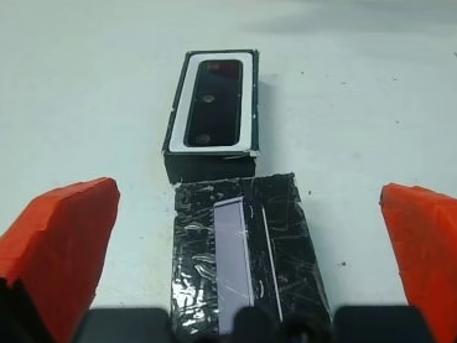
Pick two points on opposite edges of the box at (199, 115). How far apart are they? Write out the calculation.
Real size ≈ 5.0 cm
Edges: (169, 116), (256, 115)
Size in the image = √((256 − 169)² + (116 − 115)²) = 87 px
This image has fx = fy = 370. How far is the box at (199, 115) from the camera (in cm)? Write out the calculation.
Depth = focal length × real size ÷ size in the image = 370 × 5.0 ÷ 87 = 21.3 cm
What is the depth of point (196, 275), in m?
0.145
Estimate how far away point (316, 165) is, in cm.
21.4
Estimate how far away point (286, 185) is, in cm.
17.1
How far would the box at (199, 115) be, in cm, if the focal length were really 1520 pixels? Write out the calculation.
Depth = focal length × real size ÷ size in the image = 1520 × 5.0 ÷ 87 = 87.4 cm
